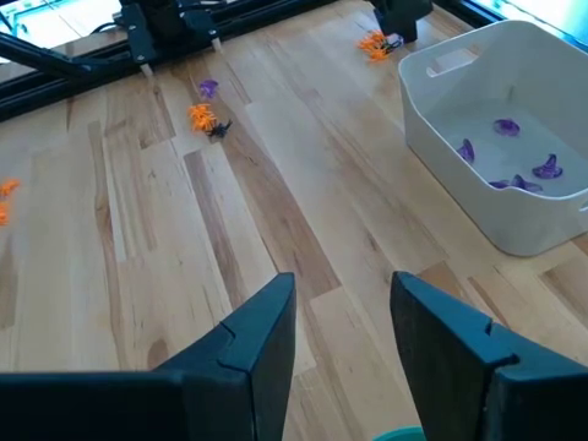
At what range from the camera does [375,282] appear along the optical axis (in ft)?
1.035

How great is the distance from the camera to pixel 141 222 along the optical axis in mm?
402

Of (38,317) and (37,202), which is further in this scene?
(37,202)

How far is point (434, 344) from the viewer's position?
0.250 ft

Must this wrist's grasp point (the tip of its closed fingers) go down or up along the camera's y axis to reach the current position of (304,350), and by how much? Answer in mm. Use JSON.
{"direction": "down", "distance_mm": 78}

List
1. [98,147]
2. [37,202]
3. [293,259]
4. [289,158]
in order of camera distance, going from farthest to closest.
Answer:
[98,147]
[37,202]
[289,158]
[293,259]

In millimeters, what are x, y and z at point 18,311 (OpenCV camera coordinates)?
(-245, 81, 362)

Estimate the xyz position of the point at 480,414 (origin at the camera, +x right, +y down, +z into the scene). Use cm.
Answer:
(2.9, 3.0, 6.0)

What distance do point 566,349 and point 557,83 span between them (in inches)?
9.19

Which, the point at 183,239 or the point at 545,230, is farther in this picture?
the point at 183,239

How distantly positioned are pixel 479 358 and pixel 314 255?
281 mm

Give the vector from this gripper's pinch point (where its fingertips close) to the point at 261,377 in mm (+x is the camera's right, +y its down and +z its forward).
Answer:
(-20, 6, -46)

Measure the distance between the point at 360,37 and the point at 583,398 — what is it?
571 millimetres

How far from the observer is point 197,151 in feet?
1.486

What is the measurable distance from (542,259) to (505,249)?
28 mm

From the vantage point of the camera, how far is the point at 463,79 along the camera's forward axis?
0.387 metres

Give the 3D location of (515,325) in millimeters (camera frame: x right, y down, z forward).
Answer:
(157, 74, 275)

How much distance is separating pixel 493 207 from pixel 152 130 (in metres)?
0.393

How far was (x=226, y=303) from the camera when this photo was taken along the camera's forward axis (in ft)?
1.080

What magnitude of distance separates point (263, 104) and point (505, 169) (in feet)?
0.918

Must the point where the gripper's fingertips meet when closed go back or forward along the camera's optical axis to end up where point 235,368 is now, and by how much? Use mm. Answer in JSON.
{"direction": "back", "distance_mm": 50}

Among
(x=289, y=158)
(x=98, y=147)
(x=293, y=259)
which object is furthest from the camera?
(x=98, y=147)

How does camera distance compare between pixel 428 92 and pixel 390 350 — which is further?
pixel 428 92

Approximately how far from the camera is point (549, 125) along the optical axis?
1.211ft

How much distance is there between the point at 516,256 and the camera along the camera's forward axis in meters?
0.306

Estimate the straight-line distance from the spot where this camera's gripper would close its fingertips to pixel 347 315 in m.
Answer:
0.203

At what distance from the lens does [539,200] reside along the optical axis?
0.797 feet
